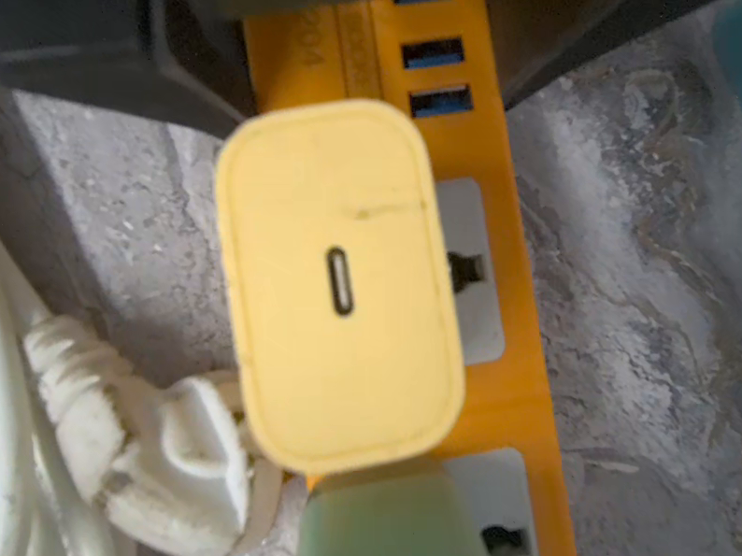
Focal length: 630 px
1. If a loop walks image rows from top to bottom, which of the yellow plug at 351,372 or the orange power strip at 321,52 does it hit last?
the yellow plug
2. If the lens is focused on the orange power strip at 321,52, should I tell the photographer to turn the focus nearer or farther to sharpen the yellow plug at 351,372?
nearer
